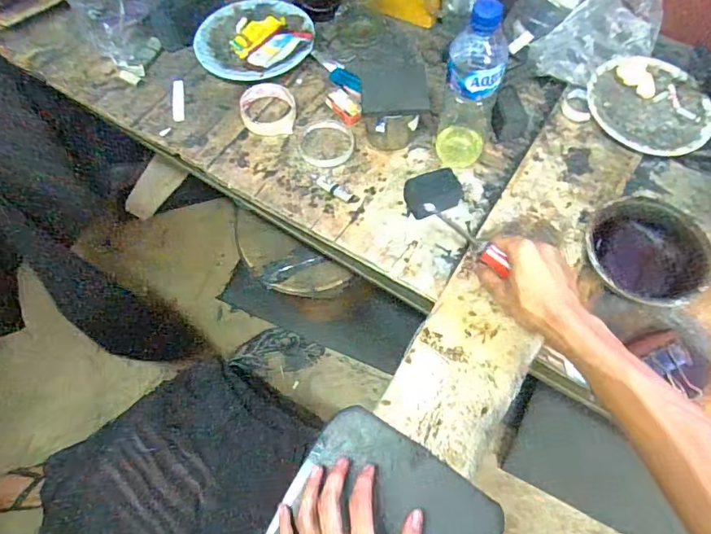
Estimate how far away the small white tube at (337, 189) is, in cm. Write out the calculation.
Edges: (317, 177), (356, 202)
Actual span: about 6.5 cm
Apparent span = sqrt((356 - 317)^2 + (202 - 177)^2) = 46 px
Focal length: about 460 px
Distance = focal length * actual span / apparent span = 460 * 6.5 / 46 = 65.0 cm
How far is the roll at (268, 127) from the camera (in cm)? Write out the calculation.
Edges: (239, 110), (296, 110)
Actual span: about 8.8 cm
Apparent span = 296 - 239 = 57 px
Distance = focal length * actual span / apparent span = 460 * 8.8 / 57 = 71.0 cm
